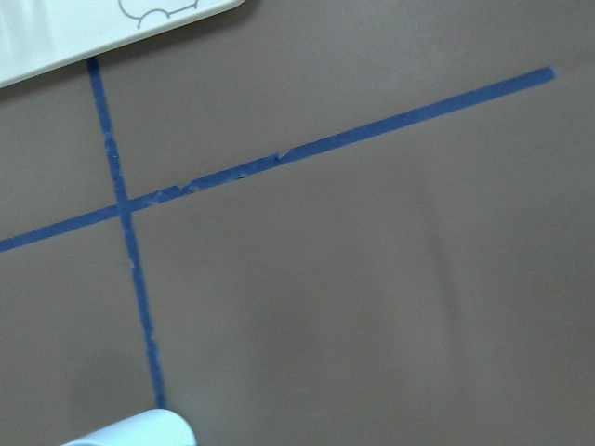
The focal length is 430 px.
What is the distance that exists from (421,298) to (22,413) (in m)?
0.326

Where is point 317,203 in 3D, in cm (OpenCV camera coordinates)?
(1.4, -1.3, 31.1)

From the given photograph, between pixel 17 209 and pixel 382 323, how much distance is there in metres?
0.309

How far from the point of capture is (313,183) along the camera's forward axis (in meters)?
0.312

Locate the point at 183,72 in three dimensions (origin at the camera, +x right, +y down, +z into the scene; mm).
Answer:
(-90, -118, 338)

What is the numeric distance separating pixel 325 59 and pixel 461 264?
17.6 centimetres

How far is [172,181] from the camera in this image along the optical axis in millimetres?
333

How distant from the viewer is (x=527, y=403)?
0.277 metres

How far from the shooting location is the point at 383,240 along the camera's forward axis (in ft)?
0.987

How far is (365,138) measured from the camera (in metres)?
0.308

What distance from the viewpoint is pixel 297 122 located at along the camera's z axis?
0.318 m

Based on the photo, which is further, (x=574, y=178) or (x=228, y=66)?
(x=228, y=66)

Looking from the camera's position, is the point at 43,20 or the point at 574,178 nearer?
the point at 574,178

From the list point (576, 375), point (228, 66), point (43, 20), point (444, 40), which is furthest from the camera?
point (43, 20)

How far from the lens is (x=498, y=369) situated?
0.924ft

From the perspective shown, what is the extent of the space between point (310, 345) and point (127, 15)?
0.299 m

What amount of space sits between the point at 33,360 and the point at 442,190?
34.4 cm

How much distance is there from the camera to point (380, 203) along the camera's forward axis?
11.92 inches

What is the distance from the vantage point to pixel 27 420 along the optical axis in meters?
0.343

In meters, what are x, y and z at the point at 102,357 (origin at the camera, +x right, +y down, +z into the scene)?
(-0.152, 0.106, 0.334)

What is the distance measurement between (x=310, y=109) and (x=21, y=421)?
33.7 cm

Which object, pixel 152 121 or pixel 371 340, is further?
pixel 152 121

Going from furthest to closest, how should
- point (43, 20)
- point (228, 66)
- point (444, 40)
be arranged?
point (43, 20)
point (228, 66)
point (444, 40)
